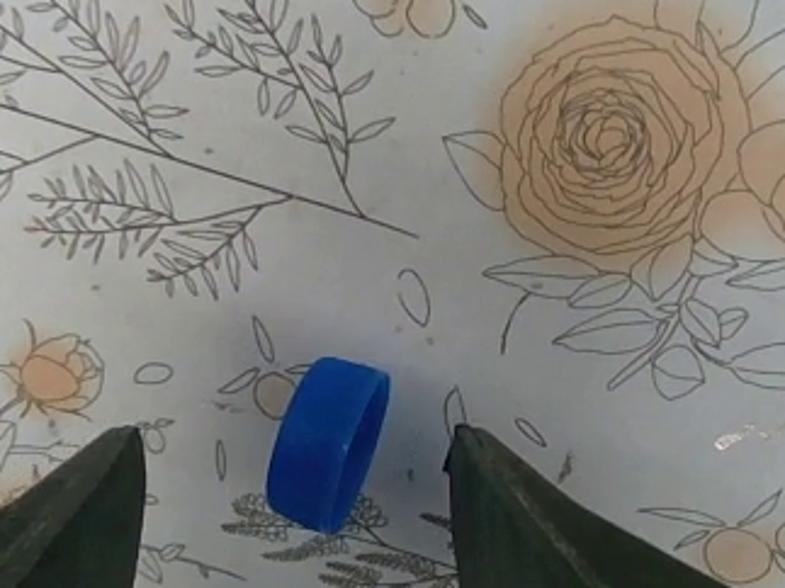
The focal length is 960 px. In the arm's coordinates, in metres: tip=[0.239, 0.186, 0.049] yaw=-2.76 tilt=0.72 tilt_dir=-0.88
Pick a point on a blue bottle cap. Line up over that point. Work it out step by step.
Blue bottle cap: at (329, 438)
Spot straight below the gripper: (312, 432)
Gap right in the image ~ 0.003 m
Gap up in the image ~ -0.001 m
Image right, in the arm's axes = (cos(yaw), sin(yaw)) = (cos(-2.76), sin(-2.76)) = (-0.928, -0.372)
Image up, in the arm's axes = (-sin(yaw), cos(yaw)) = (0.372, -0.928)
Move = gap right * image right + gap up * image up = 0.003 * (-0.928, -0.372) + (-0.001) * (0.372, -0.928) = (-0.003, 0.000) m
New position = tip + move = (0.239, 0.186) + (-0.003, 0.000) = (0.236, 0.186) m
Distance to move = sqrt((-0.003)**2 + 0.000**2) = 0.003 m
Lined up to begin with (within 0.02 m)? 0.003 < 0.02, so yes
